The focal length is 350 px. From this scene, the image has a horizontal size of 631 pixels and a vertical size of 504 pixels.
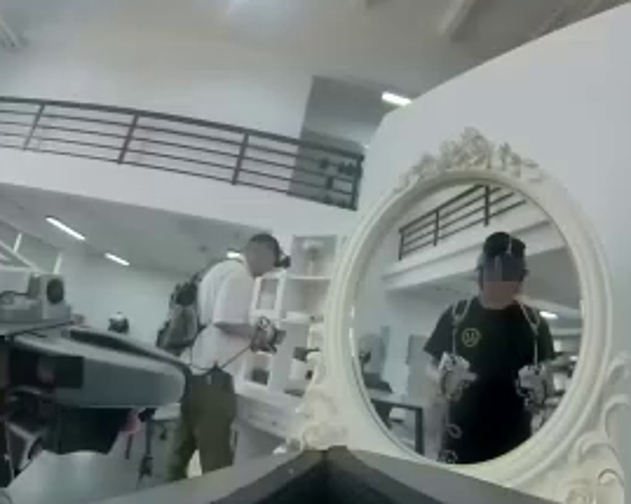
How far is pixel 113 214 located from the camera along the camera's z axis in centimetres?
392.2

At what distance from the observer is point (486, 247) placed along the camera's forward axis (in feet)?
2.280

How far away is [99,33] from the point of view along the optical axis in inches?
158.81

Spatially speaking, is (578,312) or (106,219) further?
(106,219)

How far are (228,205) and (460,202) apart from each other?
3.441 m

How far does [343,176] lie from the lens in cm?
416.3

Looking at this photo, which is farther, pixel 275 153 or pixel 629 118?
pixel 275 153

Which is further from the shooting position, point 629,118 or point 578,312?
point 629,118

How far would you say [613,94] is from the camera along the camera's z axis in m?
0.776

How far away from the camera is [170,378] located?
192 millimetres

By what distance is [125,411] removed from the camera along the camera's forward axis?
0.667 feet

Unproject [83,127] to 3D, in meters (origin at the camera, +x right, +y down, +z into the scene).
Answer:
(-2.748, -1.487, 3.766)

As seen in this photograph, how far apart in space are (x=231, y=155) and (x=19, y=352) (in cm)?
410.3

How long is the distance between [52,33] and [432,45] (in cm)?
523.0

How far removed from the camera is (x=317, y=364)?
756 millimetres

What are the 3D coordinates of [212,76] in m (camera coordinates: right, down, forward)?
(-1.323, -2.236, 4.256)

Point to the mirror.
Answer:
(496,317)

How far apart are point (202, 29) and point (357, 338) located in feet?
16.646
